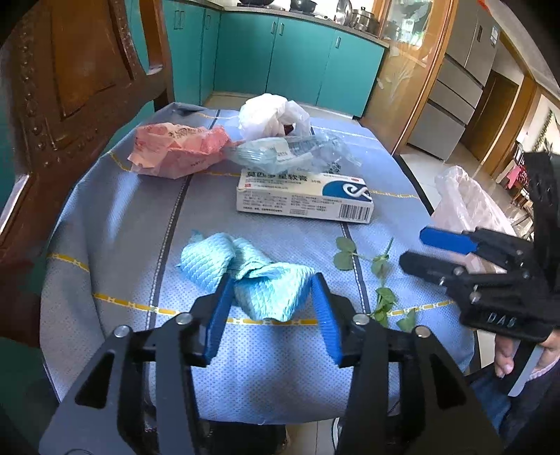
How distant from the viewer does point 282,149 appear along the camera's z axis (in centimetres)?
21.1

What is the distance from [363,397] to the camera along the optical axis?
3.9 cm

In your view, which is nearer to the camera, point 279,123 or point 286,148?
point 286,148

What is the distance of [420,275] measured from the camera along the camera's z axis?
0.12 m

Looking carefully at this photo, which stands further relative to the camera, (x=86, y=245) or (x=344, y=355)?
(x=86, y=245)

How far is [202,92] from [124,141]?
1323 mm

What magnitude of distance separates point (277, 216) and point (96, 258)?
0.581 feet

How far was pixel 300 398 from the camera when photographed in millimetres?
107

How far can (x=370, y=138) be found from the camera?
0.35m

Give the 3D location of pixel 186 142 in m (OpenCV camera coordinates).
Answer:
(-0.083, -0.081, 0.189)

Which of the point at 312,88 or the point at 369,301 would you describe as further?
the point at 312,88

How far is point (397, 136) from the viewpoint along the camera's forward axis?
1137 mm

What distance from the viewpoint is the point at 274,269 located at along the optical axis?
0.406 ft

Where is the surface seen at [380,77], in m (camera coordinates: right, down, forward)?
(0.880, -1.189, 1.252)

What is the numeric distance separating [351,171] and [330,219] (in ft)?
0.34

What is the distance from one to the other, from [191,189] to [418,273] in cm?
22.0

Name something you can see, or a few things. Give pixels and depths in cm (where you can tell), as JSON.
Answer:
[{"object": "white medicine box", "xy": [305, 193], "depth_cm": 19.2}, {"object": "white plastic bag", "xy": [270, 116], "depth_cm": 24.4}, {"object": "pink crumpled bag", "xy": [175, 151], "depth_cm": 17.1}, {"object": "crumpled light-blue cloth", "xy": [245, 273], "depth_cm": 12.5}, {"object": "clear plastic bag", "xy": [291, 154]}, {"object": "sprig", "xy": [382, 280], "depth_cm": 17.1}]

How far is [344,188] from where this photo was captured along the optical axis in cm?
20.5
